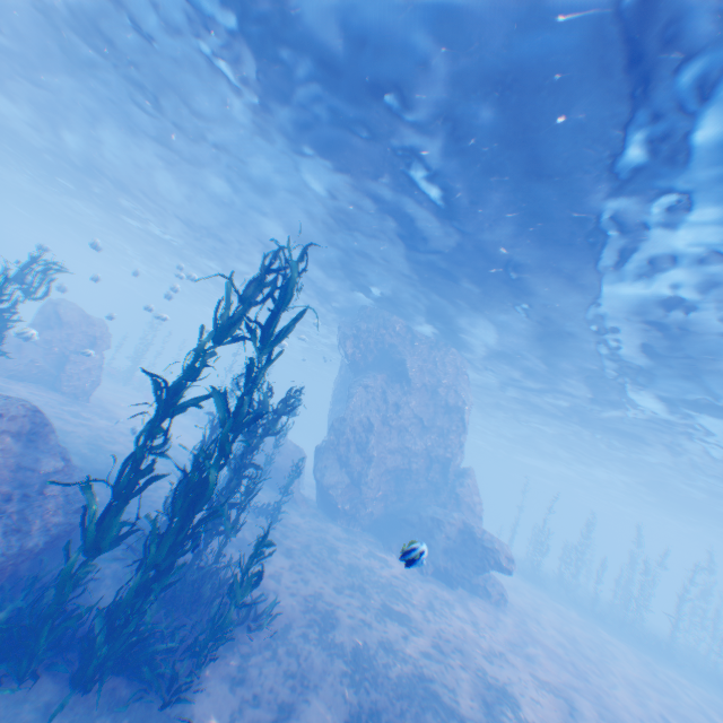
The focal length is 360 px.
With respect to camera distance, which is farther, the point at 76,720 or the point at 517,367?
the point at 517,367

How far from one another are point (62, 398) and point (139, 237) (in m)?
21.1

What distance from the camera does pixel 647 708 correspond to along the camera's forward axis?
45.1 ft

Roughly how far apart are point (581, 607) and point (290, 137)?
3789cm

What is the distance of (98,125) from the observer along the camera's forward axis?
1750 cm

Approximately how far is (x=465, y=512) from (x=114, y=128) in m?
27.6

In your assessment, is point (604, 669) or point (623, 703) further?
point (604, 669)

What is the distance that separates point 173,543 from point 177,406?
8.07 ft

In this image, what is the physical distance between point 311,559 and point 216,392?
29.4ft

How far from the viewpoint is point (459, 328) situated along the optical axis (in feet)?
69.2

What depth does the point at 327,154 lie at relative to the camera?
12.4 meters

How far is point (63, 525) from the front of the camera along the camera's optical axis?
8273 millimetres

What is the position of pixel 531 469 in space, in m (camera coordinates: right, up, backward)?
(30.63, -19.44, -65.12)

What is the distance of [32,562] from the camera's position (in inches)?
306

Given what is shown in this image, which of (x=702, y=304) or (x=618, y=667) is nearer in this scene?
(x=702, y=304)

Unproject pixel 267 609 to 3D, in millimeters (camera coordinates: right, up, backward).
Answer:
(-2383, -6265, -9133)

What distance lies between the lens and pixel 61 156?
2338 cm

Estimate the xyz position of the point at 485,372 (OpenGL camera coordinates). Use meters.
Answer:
(9.03, -0.78, -26.39)

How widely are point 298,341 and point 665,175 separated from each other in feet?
140

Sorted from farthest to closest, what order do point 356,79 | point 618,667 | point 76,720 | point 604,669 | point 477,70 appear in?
point 618,667
point 604,669
point 356,79
point 477,70
point 76,720

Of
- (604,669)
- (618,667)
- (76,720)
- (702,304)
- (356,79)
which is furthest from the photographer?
(618,667)

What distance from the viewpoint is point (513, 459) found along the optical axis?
6309cm

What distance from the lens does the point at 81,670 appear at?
5.96 m
